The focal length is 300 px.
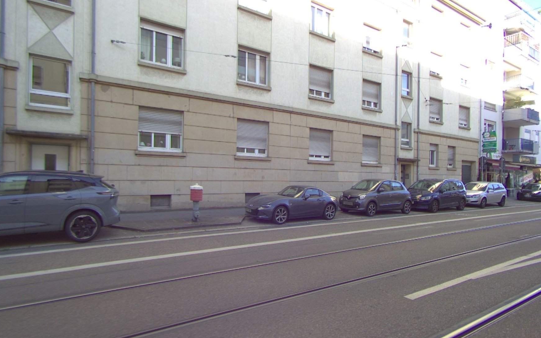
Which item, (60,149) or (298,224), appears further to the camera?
(60,149)

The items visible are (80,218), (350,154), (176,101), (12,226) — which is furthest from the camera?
(350,154)

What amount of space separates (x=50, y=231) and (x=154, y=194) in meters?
4.31

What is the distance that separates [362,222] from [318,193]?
2.02 m

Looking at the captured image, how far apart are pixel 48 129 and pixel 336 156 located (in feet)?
42.9

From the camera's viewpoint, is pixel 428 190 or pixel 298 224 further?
pixel 428 190

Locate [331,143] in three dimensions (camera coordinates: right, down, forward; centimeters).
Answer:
(337, -135, 1691)

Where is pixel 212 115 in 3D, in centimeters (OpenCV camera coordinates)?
(-248, -219, 1311)

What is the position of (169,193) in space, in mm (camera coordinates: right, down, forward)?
(-4025, 943, 12081)

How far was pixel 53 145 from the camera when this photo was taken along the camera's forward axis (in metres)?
10.4

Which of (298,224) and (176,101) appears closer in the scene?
(298,224)

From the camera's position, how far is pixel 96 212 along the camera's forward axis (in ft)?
24.2

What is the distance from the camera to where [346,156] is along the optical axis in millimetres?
17521

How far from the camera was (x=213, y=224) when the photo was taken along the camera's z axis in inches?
364

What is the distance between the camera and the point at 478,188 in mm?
18444

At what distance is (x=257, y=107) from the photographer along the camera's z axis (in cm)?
1432

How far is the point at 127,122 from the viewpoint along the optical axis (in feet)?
36.9

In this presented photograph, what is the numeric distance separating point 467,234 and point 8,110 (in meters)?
13.8

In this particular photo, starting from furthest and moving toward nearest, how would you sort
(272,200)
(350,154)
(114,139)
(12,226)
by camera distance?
(350,154) > (114,139) > (272,200) > (12,226)

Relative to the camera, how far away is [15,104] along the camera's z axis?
9.55m

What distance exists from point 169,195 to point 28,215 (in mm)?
5599

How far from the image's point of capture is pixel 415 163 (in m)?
21.2

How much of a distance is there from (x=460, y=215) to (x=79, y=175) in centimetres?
1329
